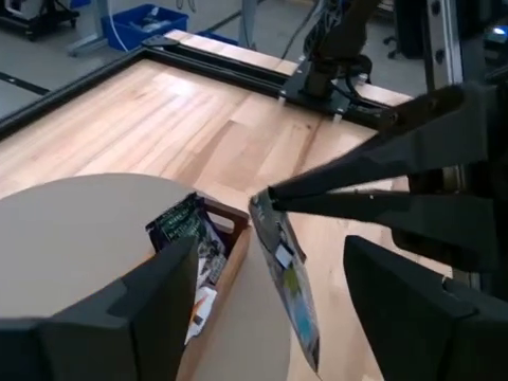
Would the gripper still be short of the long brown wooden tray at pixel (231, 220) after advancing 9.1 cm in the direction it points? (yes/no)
Yes

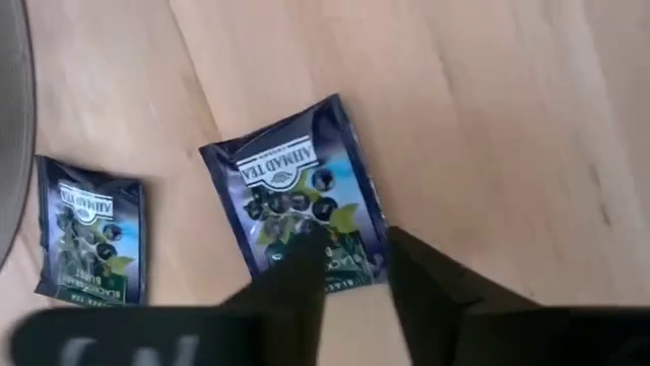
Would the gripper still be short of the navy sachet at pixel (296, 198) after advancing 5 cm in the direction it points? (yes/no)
No

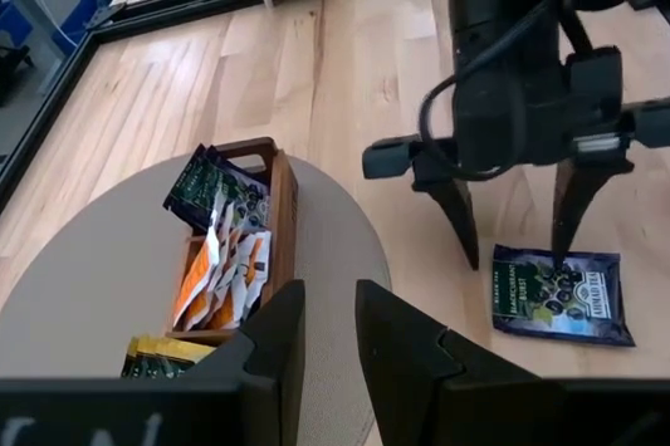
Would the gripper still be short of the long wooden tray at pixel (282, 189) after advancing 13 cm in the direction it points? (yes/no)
Yes

